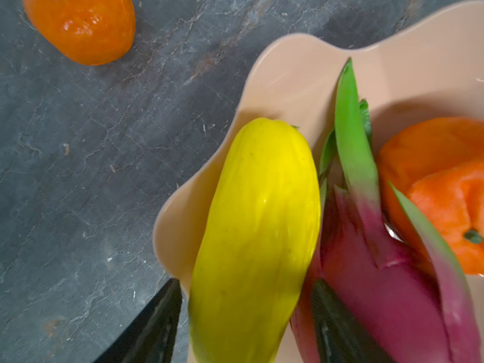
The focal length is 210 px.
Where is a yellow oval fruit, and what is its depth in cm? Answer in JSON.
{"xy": [262, 225], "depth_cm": 8.3}
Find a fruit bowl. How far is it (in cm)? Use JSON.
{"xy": [431, 72], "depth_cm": 11.7}
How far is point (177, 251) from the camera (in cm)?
10.5
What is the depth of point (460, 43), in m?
0.105
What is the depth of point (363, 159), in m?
0.117
